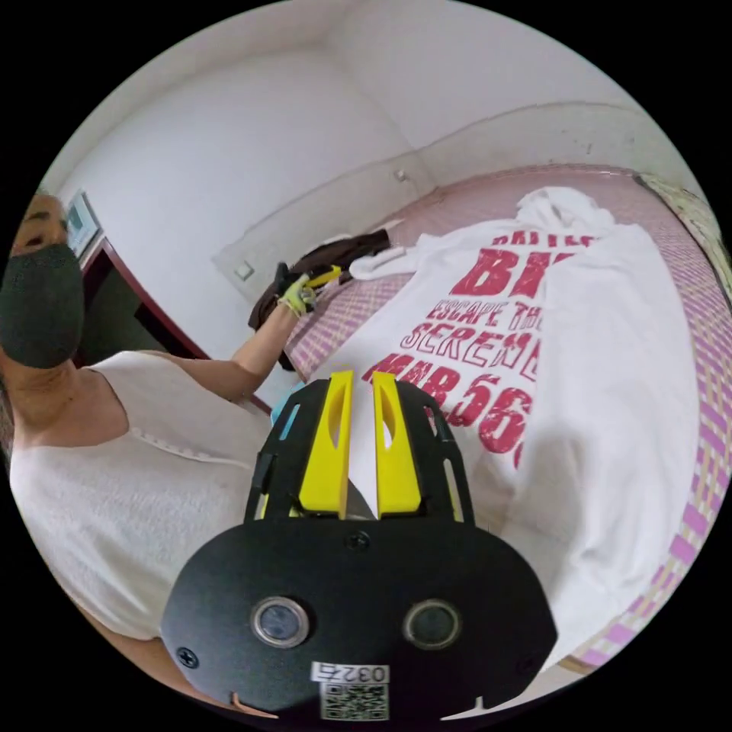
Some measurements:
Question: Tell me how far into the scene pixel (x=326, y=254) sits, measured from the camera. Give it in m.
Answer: 0.99 m

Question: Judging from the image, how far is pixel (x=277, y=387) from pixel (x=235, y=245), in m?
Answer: 1.10 m

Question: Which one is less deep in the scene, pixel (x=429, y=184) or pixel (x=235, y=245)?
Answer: Pixel (x=235, y=245)

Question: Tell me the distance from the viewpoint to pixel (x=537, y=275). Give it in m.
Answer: 0.26 m

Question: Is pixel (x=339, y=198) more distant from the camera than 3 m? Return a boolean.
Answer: False

